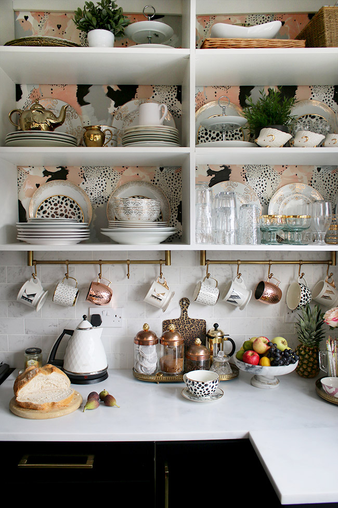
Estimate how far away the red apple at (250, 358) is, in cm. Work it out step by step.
Edges: (242, 358), (260, 358)
Physical span ≈ 7.2 cm
Span in the image = 260 − 242 = 18 px
Focal length ≈ 390 px
Depth = focal length × physical span ÷ span in the image = 390 × 7.2 ÷ 18 = 156.0 cm
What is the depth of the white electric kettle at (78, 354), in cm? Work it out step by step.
Edges: (84, 314), (83, 384)
Physical span ≈ 29.3 cm
Span in the image = √((84 − 83)² + (384 − 314)²) = 70 px
Depth = focal length × physical span ÷ span in the image = 390 × 29.3 ÷ 70 = 163.2 cm
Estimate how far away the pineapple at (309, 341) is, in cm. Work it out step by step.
Edges: (309, 304), (309, 378)
Physical span ≈ 32.7 cm
Span in the image = 378 − 304 = 74 px
Depth = focal length × physical span ÷ span in the image = 390 × 32.7 ÷ 74 = 172.3 cm
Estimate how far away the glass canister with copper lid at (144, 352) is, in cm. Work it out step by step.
Edges: (146, 323), (146, 374)
Physical span ≈ 22.3 cm
Span in the image = 374 − 323 = 51 px
Depth = focal length × physical span ÷ span in the image = 390 × 22.3 ÷ 51 = 170.5 cm
